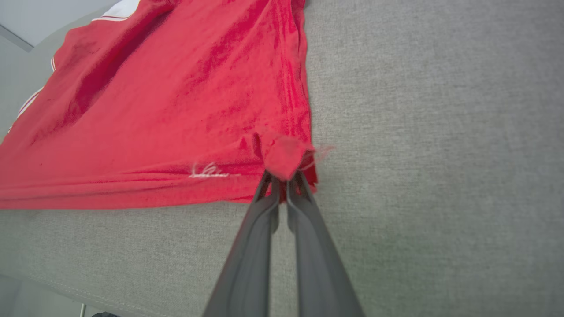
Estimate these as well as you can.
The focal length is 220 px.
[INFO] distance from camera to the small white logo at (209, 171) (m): 0.161
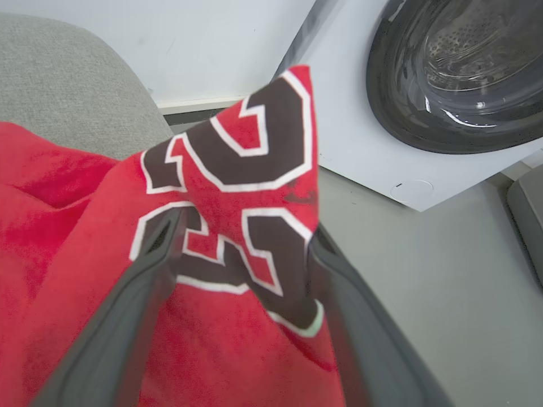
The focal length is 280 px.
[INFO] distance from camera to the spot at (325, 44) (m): 0.533
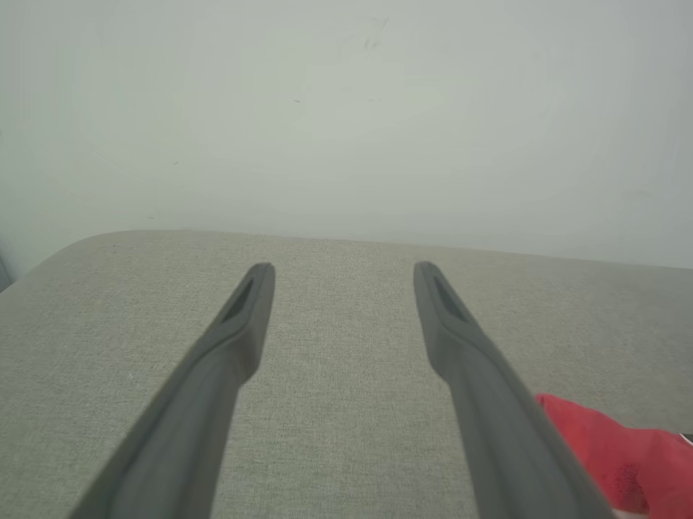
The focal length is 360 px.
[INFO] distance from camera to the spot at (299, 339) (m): 0.324
